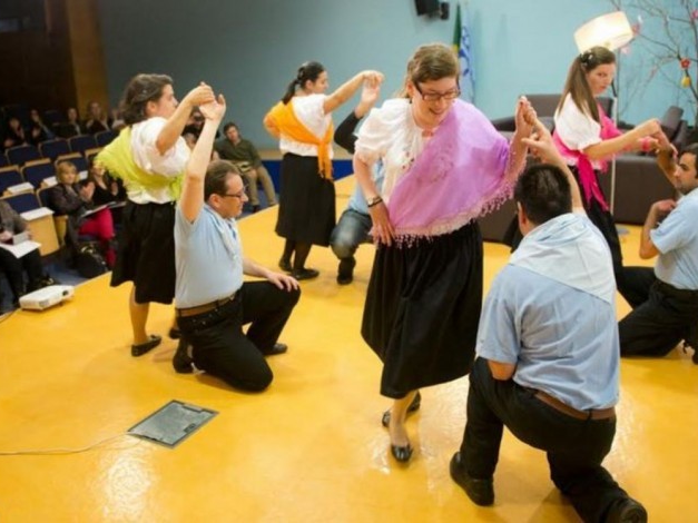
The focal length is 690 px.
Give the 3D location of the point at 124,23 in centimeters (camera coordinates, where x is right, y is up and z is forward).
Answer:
(-343, 363, 1046)

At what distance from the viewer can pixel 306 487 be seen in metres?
2.33

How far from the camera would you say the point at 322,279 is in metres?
4.40

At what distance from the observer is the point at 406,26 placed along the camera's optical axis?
8.92m

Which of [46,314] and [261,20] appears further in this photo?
[261,20]

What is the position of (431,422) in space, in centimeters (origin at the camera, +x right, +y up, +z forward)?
(32, -63, 270)

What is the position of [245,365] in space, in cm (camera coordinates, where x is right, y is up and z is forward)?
(-44, -44, 292)

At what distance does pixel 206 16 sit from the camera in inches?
396

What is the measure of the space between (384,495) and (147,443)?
3.13 ft

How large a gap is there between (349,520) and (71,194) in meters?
3.97

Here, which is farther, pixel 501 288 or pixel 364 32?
pixel 364 32

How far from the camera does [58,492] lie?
235 centimetres

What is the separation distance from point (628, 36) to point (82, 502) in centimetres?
423

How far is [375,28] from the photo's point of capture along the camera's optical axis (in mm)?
9057

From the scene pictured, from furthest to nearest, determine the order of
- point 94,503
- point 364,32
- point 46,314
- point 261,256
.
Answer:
1. point 364,32
2. point 261,256
3. point 46,314
4. point 94,503

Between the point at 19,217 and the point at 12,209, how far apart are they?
0.57 ft

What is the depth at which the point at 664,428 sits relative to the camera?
2.62 metres

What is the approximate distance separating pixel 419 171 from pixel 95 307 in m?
2.62

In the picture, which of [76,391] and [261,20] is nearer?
[76,391]

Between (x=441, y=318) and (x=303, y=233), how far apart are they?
217 cm

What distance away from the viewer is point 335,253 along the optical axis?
163 inches

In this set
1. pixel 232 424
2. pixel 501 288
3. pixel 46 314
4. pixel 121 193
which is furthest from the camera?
pixel 121 193

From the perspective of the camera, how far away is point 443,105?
6.66 ft
